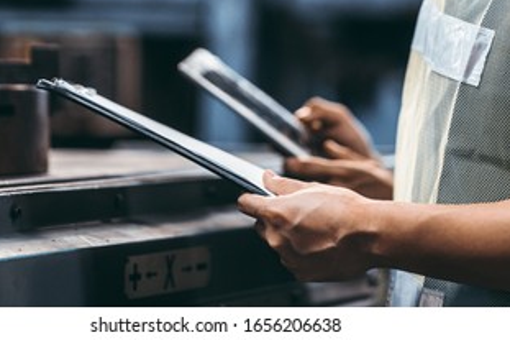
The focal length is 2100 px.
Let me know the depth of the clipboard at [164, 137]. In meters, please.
About 1.71 m
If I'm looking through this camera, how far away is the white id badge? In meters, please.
About 1.73 m
